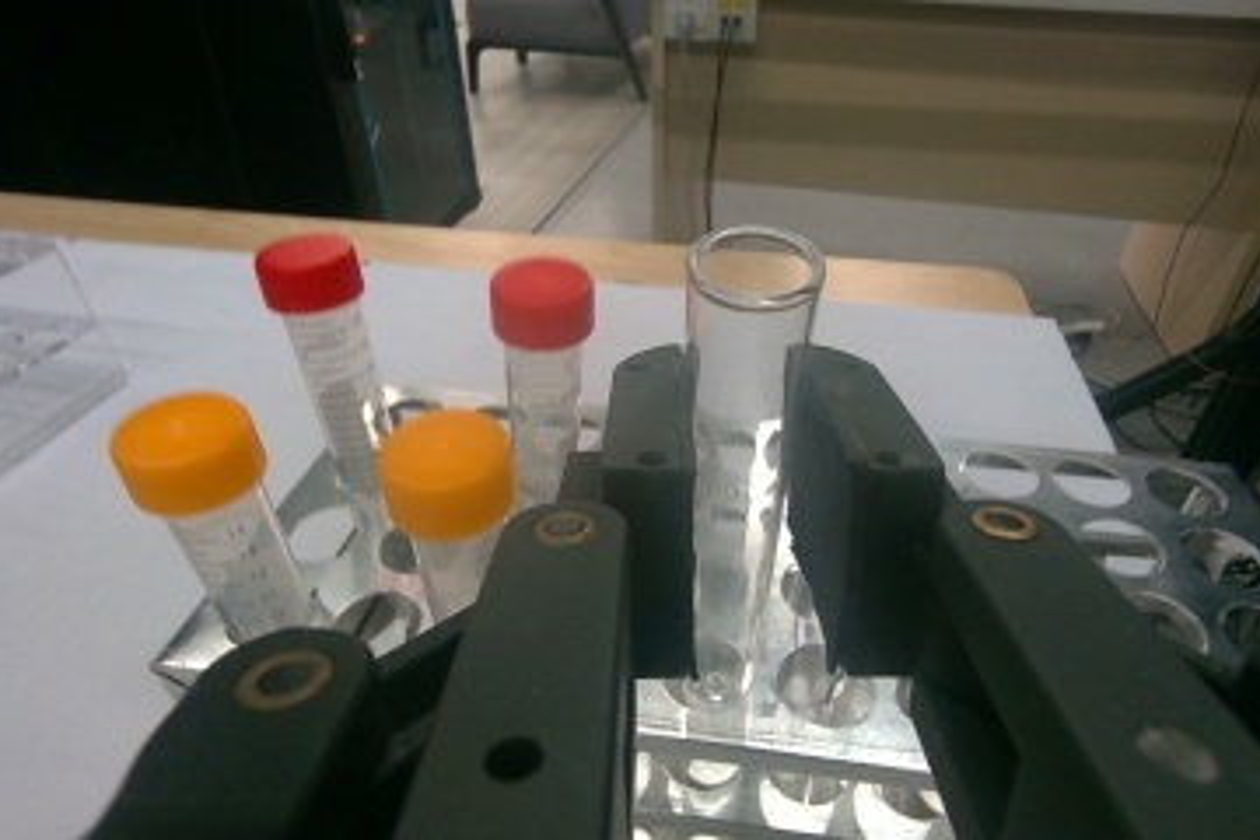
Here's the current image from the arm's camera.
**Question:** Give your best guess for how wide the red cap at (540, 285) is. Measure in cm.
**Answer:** 2.0 centimeters or so.

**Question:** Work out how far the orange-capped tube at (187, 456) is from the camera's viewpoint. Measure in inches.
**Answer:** Looks like 4.8 inches.

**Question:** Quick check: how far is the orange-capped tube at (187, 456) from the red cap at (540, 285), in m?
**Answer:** Roughly 0.068 meters in a straight line.

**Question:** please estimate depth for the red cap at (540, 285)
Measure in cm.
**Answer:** 15.3 centimeters.

